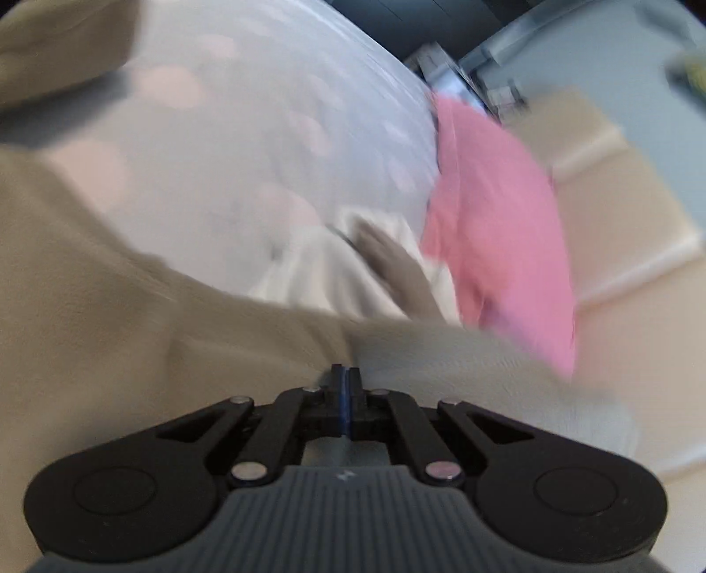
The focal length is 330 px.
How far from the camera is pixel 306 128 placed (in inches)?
12.70

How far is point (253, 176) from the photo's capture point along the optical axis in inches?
9.56

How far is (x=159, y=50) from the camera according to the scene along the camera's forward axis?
8.72 inches

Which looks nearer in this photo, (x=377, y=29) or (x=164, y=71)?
(x=164, y=71)

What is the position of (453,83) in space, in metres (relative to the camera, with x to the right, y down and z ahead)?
(0.437, -0.906, 1.140)

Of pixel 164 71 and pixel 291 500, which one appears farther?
pixel 164 71

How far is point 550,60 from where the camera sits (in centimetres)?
120.5

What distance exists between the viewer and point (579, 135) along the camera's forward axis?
86.4cm

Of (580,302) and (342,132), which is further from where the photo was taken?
(580,302)

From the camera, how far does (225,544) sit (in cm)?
3.9

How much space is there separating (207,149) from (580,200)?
40.70 inches

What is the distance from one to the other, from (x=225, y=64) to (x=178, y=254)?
0.843 feet

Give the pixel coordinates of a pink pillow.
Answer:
(498,221)

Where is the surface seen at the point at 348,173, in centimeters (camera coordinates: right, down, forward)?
(-0.1, -13.2, 33.7)

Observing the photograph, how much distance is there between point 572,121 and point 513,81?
29.44 inches

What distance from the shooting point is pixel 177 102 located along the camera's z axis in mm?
218

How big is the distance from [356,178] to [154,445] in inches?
12.99

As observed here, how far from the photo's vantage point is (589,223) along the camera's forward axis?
0.768m
